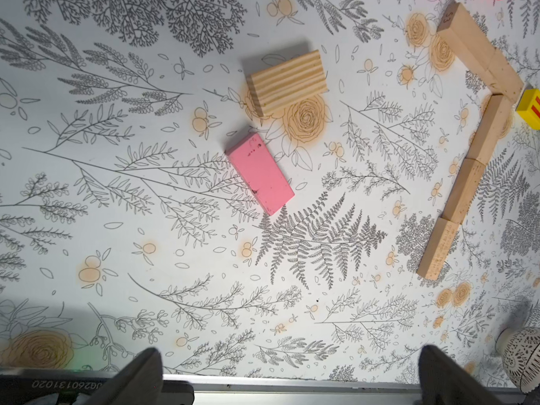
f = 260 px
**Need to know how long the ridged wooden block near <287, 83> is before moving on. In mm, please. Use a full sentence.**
Based on the photo, the length of the ridged wooden block near <287, 83> is estimated at 63 millimetres.

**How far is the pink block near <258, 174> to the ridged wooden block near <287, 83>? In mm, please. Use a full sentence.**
In the real scene, the pink block near <258, 174> and the ridged wooden block near <287, 83> are separated by 69 millimetres, point to point.

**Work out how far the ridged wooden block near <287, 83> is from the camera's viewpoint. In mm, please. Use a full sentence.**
From where the picture was taken, the ridged wooden block near <287, 83> is about 203 millimetres away.

